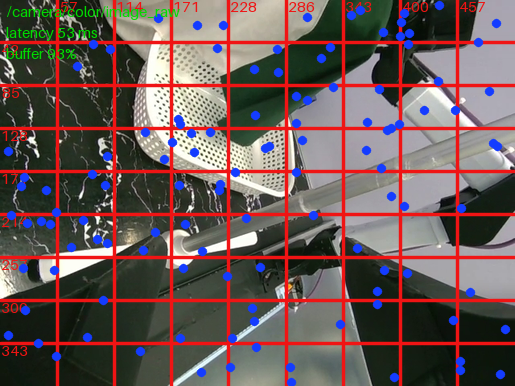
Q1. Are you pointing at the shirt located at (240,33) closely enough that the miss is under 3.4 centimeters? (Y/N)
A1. N

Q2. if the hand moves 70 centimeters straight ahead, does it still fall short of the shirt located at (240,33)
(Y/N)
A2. N

